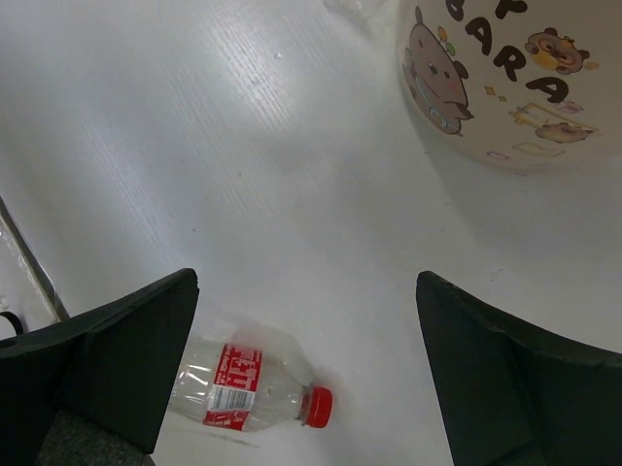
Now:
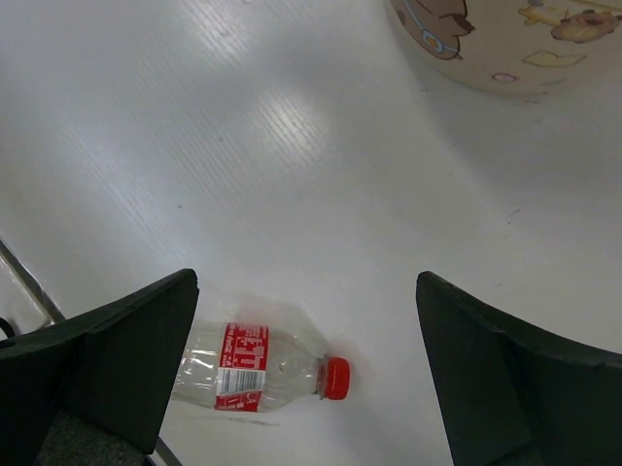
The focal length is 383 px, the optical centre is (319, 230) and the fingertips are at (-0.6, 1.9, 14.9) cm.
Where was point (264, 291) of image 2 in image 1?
[261, 317]
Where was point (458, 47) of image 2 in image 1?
[459, 126]
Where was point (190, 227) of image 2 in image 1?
[201, 250]
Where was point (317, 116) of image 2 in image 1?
[329, 163]
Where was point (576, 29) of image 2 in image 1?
[555, 133]
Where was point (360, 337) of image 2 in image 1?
[345, 369]
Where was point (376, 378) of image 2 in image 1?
[357, 408]
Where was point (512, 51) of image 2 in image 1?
[504, 139]
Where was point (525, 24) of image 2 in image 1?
[514, 122]
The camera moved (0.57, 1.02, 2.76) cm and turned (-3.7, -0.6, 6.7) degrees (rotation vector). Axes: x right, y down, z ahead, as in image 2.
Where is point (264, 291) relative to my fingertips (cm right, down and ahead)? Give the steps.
In image 1: (261, 317)
Lens distortion: small
Corrected for the turn = (261, 317) rotated by (3.7, 0.6, -6.7) degrees = (275, 297)
Parallax in x = 275 - 264 = 11 px
Pixels from centre = 275 - 319 = -44 px
Depth = (focal length * move right - pixels from centre * move ahead) / parallax = (383 * 0.57 - (-44) * 2.76) / 11 = (218.31 - (-121.44)) / 11 = 339.75 / 11 = 30.9 cm
Right of the camera = (x - centre x) * depth / focal length = (264 - 319) * 30.9 / 383 = -4.4 cm
Down from the camera = (y - centre y) * depth / focal length = (291 - 230) * 30.9 / 383 = 4.9 cm
From the fingertips = (right, down, depth) - fingertips = (-4.4, 4.9, 30.9) - (-0.6, 1.9, 14.9) = (-3.8, 3.0, 16.0) cm
Is that point where the fingertips would close? no
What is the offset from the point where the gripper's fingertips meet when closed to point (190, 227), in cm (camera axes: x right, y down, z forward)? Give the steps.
In image 1: (201, 250)
Lens distortion: small
Corrected for the turn = (201, 250) rotated by (3.7, 0.6, -6.7) degrees = (207, 239)
Parallax in x = 207 - 190 = 17 px
Pixels from centre = 207 - 319 = -112 px
Depth = (focal length * move right - pixels from centre * move ahead) / parallax = (383 * 0.57 - (-112) * 2.76) / 17 = (218.31 - (-309.12)) / 17 = 527.43 / 17 = 31.0 cm
Right of the camera = (x - centre x) * depth / focal length = (190 - 319) * 31.0 / 383 = -10.4 cm
Down from the camera = (y - centre y) * depth / focal length = (227 - 230) * 31.0 / 383 = -0.2 cm
From the fingertips = (right, down, depth) - fingertips = (-10.4, -0.2, 31.0) - (-0.6, 1.9, 14.9) = (-9.8, -2.1, 16.1) cm
Is that point where the fingertips would close? no
